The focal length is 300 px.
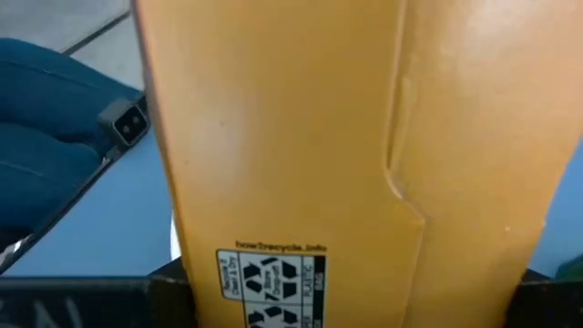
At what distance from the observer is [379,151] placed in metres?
0.049

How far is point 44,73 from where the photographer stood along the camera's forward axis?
59.4 cm

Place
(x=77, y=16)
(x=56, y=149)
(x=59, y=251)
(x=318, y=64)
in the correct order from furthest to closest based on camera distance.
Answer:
(x=77, y=16), (x=56, y=149), (x=59, y=251), (x=318, y=64)

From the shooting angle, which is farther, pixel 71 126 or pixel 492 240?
pixel 71 126

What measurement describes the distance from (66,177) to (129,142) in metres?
0.243

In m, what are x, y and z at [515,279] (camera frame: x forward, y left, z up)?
(0.054, -0.042, -0.021)

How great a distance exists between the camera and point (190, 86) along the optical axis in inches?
1.95

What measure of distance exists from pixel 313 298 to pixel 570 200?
0.438 metres

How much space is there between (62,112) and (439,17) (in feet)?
2.379

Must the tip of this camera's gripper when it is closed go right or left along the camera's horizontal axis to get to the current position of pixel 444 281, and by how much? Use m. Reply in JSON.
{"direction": "right", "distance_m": 0.020}

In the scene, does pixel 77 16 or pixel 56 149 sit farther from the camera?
pixel 77 16

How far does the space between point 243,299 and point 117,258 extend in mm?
312

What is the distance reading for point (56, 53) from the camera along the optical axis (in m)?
0.646

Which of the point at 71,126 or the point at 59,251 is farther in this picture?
the point at 71,126

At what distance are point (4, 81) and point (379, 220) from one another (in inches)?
31.76

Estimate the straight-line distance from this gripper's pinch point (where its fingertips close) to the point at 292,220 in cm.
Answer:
5.6

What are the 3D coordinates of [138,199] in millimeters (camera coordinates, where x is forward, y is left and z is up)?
(352, 185, -42)

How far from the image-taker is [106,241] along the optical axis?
0.320 m

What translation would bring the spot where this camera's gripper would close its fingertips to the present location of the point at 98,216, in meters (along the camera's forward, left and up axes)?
(0.230, 0.236, -0.041)

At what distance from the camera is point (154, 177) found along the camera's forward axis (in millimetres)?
372

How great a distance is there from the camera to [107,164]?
385 mm

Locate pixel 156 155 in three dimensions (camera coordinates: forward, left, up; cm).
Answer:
(39.3, 18.3, 1.4)

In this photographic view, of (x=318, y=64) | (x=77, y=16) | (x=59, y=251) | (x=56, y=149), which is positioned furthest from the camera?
(x=77, y=16)

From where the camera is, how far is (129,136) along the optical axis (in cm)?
39.0

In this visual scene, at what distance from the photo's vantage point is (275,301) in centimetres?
6.2

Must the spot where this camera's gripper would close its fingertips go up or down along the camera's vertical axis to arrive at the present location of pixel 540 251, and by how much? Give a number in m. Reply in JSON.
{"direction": "down", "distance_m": 0.075}
